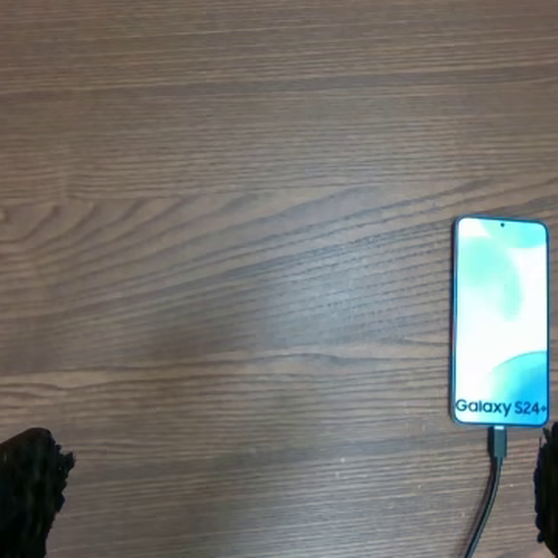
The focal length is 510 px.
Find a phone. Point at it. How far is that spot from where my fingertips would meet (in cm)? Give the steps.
Where the fingertips would meet: at (301, 458), depth ≈ 9.5 cm
Phone: at (499, 366), depth ≈ 37.8 cm
Forward = object depth - fingertip depth = 37.8 - 9.5 = 28.3 cm
Right of the fingertips ≈ 14.6 cm
Down from the fingertips ≈ 3.2 cm
Distance = √(forward² + right² + down²) = √(28.3² + 14.6² + 3.2²) = 32.0 cm
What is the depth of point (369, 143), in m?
0.40
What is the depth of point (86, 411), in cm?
35.6
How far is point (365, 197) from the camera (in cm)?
39.4
